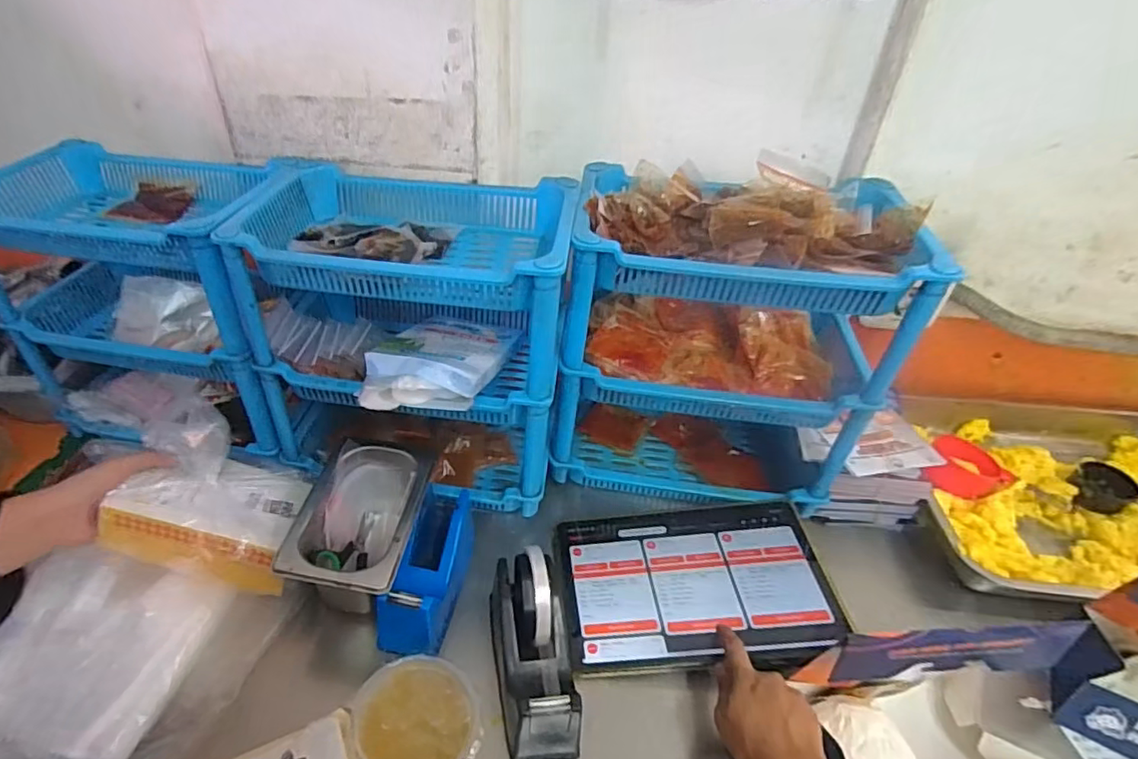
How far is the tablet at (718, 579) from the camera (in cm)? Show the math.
Opposite edges: (559, 609), (836, 596)
Physical size ≈ 27.5 cm
Apparent size = √((836 - 559)² + (609 - 596)²) = 277 px
Focal length ≈ 590 px
Depth = focal length · physical size / apparent size = 590 · 27.5 / 277 = 58.6 cm
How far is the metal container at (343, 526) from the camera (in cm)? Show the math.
Opposite edges: (411, 446), (332, 604)
Physical size ≈ 17.9 cm
Apparent size = √((411 - 332)² + (604 - 446)²) = 177 px
Depth = focal length · physical size / apparent size = 590 · 17.9 / 177 = 59.7 cm
